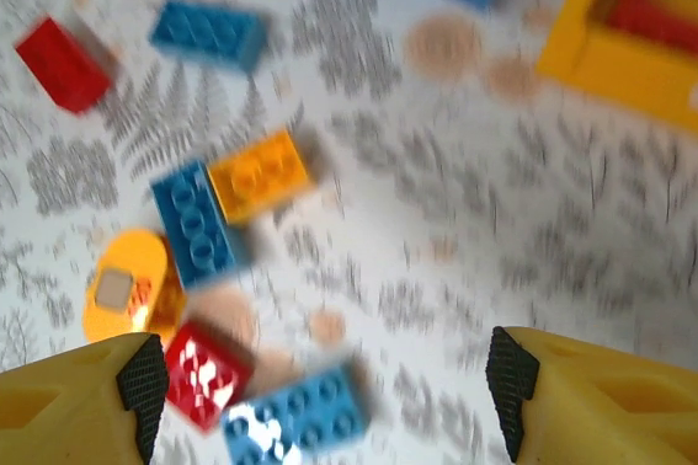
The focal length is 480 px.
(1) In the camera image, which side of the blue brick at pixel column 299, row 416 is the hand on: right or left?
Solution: Right
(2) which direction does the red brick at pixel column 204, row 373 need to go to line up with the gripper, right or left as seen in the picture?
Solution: Right
